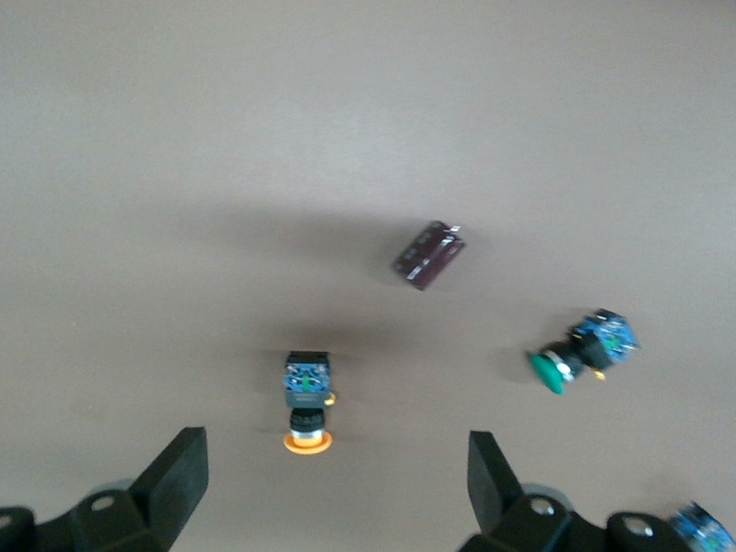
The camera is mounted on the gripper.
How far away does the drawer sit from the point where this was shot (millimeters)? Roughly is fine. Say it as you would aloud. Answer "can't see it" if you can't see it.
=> can't see it
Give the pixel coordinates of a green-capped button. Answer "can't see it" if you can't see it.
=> x=575, y=353
